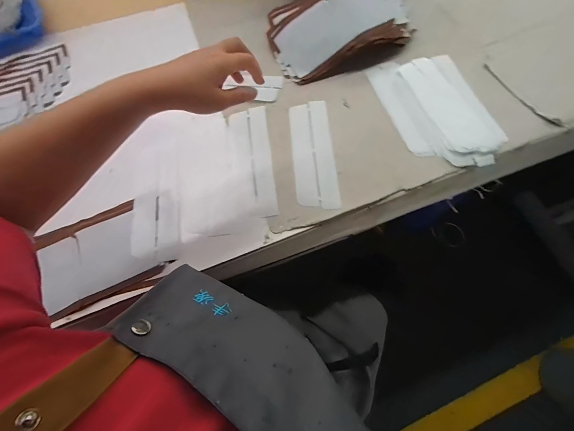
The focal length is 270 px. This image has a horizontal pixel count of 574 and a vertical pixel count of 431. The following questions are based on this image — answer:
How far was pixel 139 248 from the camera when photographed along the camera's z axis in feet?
1.340

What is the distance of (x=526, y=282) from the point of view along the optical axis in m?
1.101

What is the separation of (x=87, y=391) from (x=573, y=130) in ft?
2.493

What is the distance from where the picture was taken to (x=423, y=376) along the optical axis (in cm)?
103.9

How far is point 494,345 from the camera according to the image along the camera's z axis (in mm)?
1069

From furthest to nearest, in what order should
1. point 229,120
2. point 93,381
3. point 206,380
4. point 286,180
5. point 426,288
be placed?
point 426,288 > point 229,120 > point 286,180 > point 206,380 > point 93,381

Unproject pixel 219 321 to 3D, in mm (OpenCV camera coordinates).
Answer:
(-64, 100, 258)

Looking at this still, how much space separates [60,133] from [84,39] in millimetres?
570

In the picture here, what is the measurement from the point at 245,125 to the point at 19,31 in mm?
588

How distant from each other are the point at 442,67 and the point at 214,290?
599 millimetres

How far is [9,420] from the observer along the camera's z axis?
5.06 inches

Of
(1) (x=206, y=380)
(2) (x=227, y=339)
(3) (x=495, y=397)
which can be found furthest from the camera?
(3) (x=495, y=397)

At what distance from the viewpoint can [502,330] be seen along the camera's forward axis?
1.081 meters

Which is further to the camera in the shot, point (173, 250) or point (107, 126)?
point (173, 250)

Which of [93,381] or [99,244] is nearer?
[93,381]

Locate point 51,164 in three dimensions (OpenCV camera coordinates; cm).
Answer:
(-21.2, -4.6, 24.5)

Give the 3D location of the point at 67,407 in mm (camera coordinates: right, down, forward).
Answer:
(-120, 105, 149)

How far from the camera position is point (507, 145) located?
0.469 m

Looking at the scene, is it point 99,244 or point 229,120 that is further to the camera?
point 229,120

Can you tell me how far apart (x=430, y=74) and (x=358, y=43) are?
15.1 centimetres

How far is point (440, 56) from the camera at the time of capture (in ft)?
1.858

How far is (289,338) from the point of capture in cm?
27.7

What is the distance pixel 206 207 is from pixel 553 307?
138.4 cm
